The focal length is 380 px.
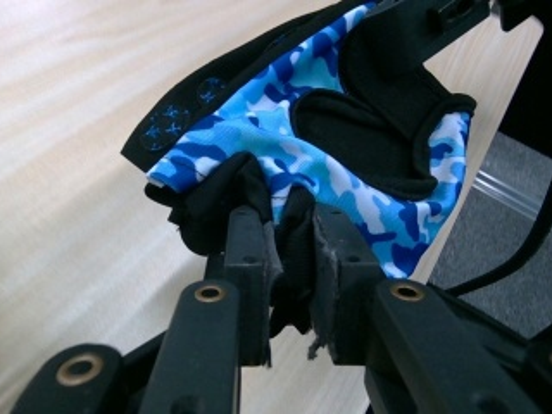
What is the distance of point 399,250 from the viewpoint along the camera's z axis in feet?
0.325

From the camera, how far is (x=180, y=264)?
0.164 meters

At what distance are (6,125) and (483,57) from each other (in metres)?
0.354

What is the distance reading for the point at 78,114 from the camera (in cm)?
20.1

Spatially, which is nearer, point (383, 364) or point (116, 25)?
point (383, 364)

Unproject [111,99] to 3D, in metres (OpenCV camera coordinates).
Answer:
(-0.096, -0.063, 0.213)

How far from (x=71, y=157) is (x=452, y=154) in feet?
0.562

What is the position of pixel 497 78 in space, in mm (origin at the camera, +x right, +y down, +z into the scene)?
(177, -103, 309)

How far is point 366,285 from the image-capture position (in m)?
0.072

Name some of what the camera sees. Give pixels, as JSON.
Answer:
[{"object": "glove", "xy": [321, 147]}]

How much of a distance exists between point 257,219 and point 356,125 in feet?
0.152

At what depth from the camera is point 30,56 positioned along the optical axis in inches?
8.66

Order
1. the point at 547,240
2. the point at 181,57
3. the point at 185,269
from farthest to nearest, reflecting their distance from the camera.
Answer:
1. the point at 547,240
2. the point at 181,57
3. the point at 185,269

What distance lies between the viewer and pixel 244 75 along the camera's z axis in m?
0.101

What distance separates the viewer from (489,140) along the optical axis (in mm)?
259

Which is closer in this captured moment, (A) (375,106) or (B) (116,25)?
(A) (375,106)

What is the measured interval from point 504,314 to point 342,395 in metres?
0.981

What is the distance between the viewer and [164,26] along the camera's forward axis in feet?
0.866
